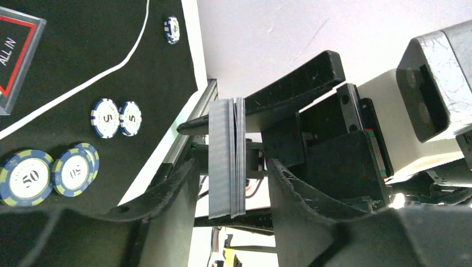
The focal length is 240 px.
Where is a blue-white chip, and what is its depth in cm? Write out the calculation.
Pixel: (73, 172)
Opposite edges: (55, 190), (89, 155)
Apparent size = √((89 - 55)² + (190 - 155)²) = 49 px
Actual size ≈ 3.9 cm
Distance from the camera = focal length × actual size / apparent size = 240 × 3.9 / 49 = 19.1 cm
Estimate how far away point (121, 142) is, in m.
0.270
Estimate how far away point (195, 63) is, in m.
0.522
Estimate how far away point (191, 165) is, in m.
0.125
